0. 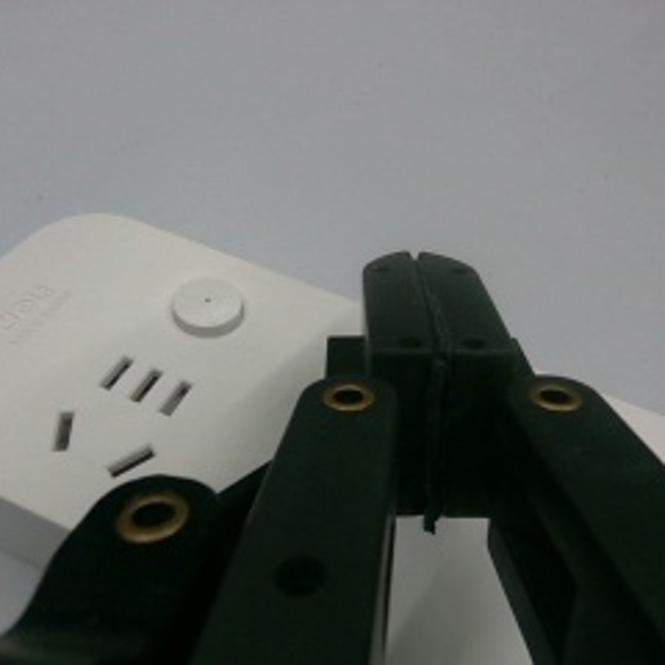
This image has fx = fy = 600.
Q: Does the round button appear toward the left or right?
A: left
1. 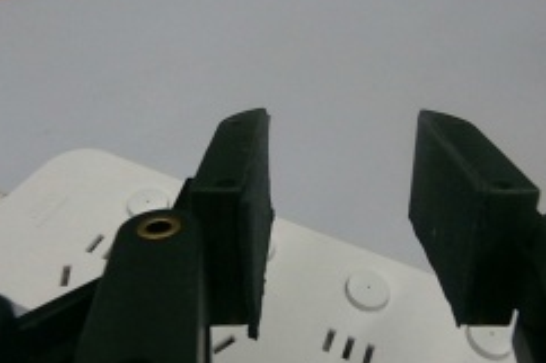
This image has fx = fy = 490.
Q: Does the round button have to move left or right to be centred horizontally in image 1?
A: left
